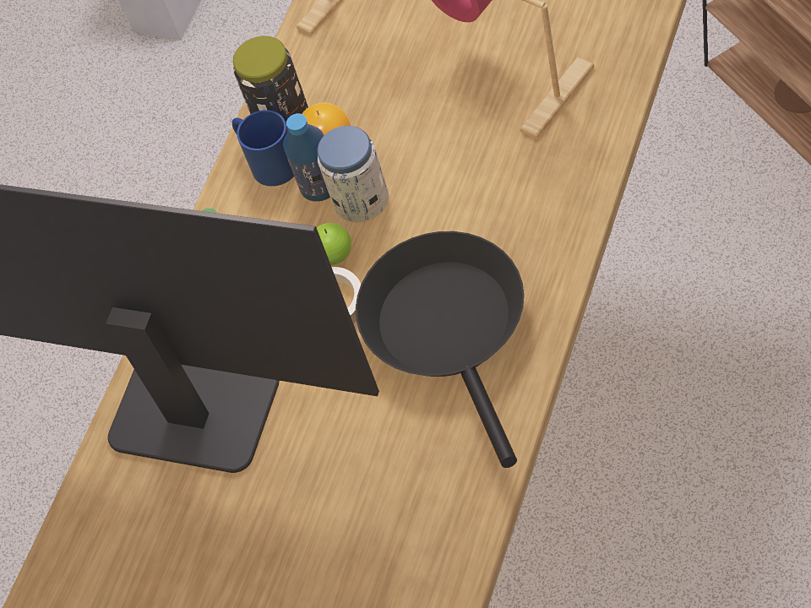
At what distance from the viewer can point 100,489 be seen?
226.2 centimetres

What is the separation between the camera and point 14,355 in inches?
129.14

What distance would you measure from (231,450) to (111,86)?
5.241 feet

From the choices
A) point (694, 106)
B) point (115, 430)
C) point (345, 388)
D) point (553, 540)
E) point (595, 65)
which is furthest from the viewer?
point (694, 106)

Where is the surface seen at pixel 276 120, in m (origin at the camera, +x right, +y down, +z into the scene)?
(-0.196, -0.280, 2.467)

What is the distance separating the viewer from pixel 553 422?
117.60 inches

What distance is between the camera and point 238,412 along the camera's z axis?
2.278 meters

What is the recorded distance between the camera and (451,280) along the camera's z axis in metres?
2.341

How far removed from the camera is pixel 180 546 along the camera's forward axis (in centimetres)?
219.3

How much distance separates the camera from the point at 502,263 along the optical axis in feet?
7.569

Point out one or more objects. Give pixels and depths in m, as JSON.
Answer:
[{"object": "jar", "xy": [352, 174], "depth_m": 2.329}, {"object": "monitor", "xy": [180, 314], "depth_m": 2.045}]

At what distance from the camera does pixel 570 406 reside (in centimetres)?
299.9

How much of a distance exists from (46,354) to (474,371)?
52.71 inches

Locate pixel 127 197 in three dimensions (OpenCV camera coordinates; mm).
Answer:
(-592, -227, 3449)

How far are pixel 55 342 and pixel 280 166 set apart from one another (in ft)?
1.503

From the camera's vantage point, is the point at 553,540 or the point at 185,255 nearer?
the point at 185,255

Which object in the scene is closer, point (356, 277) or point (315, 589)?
point (315, 589)

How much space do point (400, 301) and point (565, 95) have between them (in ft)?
1.397
